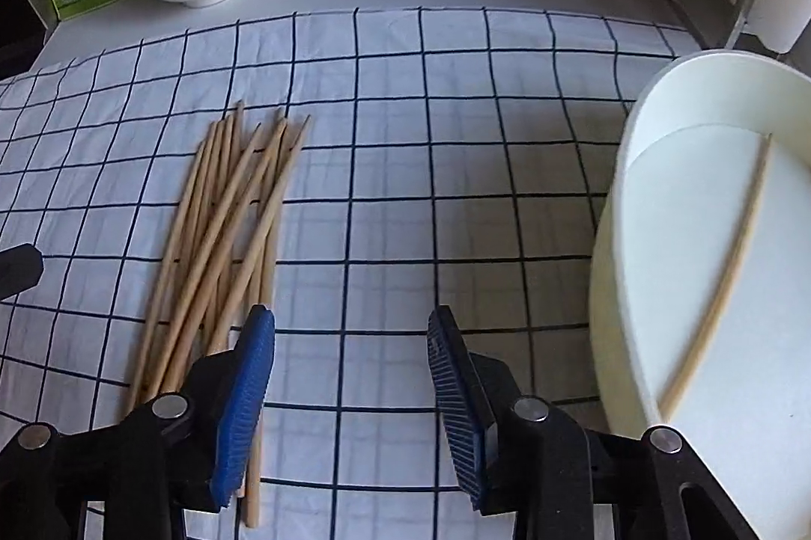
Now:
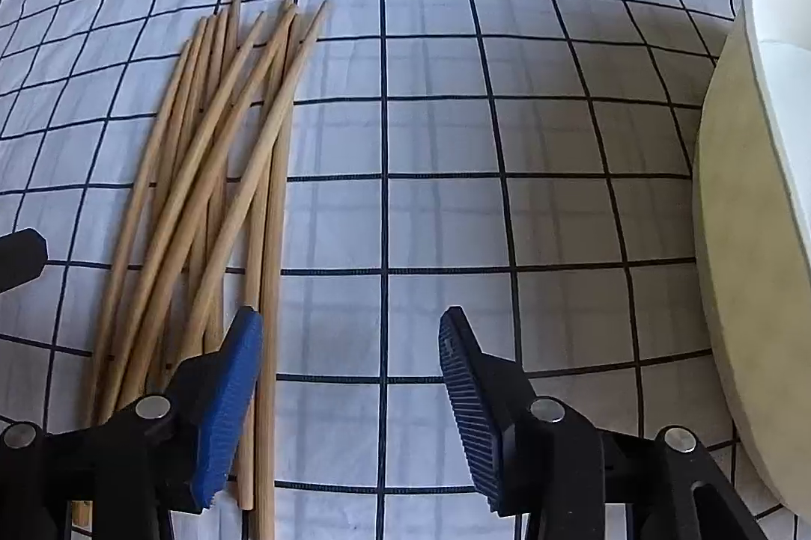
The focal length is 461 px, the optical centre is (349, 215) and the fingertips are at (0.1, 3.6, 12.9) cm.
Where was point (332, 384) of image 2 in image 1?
[303, 410]
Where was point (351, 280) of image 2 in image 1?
[319, 338]
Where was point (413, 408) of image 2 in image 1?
[359, 429]
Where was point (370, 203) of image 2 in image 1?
[335, 282]
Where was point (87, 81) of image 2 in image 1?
[120, 169]
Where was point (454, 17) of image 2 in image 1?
[412, 127]
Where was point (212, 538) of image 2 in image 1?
[214, 519]
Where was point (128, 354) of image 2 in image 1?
[159, 384]
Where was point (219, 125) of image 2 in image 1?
[228, 216]
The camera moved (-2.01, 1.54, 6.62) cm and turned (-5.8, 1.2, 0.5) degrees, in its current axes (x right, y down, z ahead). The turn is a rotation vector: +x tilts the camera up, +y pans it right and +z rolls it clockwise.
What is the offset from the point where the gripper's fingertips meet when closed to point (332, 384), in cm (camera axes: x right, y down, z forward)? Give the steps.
Same point in image 1: (303, 410)
Lens distortion: too large to triangulate
Depth by eye ≈ 15.0 cm
Right of the camera ≈ -0.6 cm
Down from the camera ≈ 5.8 cm
From the fingertips = (right, down, depth) - fingertips = (-0.6, 5.8, 15.0) - (0.1, 3.6, 12.9) = (-0.7, 2.2, 2.1) cm
If I closed now, would that point be between the fingertips? no
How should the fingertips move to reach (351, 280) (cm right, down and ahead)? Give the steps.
Same point in image 1: (319, 338)
Lens distortion: small
With the camera's turn undone = (319, 338) rotated by (5.8, -1.2, -0.5) degrees = (311, 290)
Parallax in x = 311 - 351 = -40 px
Pixels from centre = 311 - 349 = -38 px
Depth = (focal length · move right - pixels from centre · move ahead) / parallax = (461 · (-2.01) - (-38) · 6.62) / (-40) = (-926.61 - (-251.56)) / (-40) = -675.05 / (-40) = 16.9 cm
Right of the camera = (x - centre x) · depth / focal length = (351 - 349) · 16.9 / 461 = 0.1 cm
Down from the camera = (y - centre y) · depth / focal length = (280 - 215) · 16.9 / 461 = 2.4 cm
From the fingertips = (right, down, depth) - fingertips = (0.1, 2.4, 16.9) - (0.1, 3.6, 12.9) = (0.0, -1.2, 4.0) cm
If I closed now, would that point be between the fingertips? no
